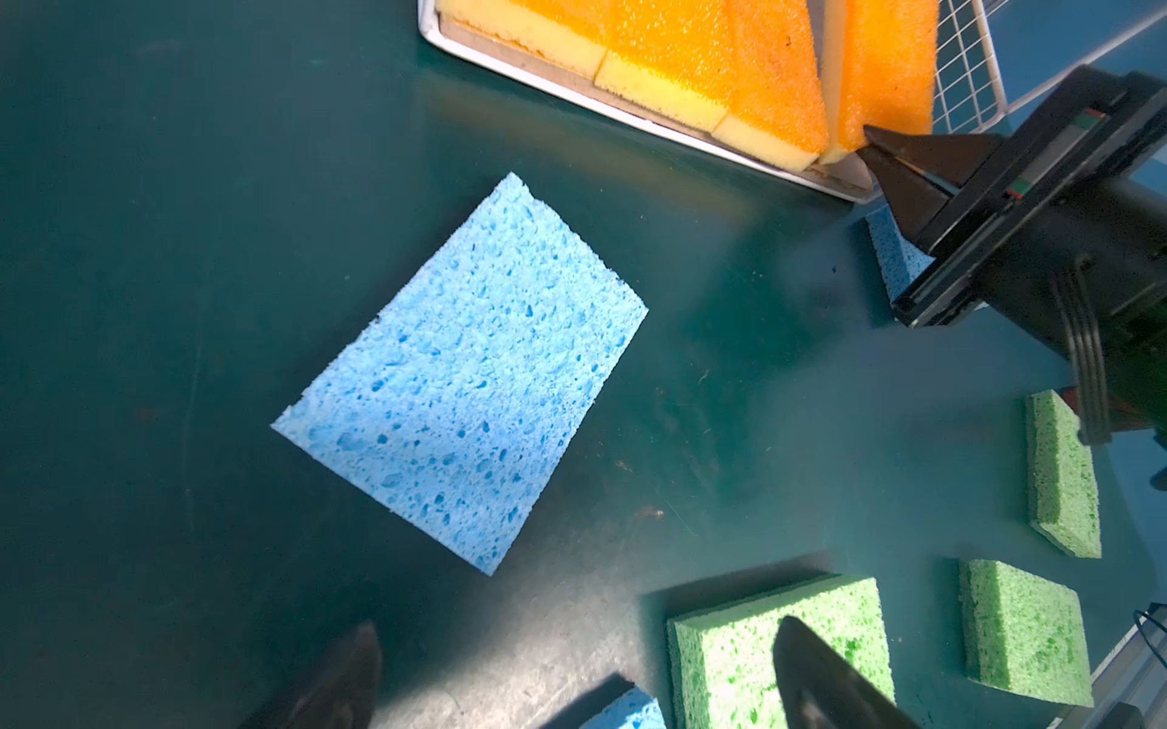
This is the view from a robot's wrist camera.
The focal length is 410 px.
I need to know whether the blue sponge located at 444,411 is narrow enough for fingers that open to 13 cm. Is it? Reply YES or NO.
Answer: YES
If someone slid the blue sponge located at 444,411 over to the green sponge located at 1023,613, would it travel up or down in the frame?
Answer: down
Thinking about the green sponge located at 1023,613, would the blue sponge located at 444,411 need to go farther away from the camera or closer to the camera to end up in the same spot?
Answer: farther
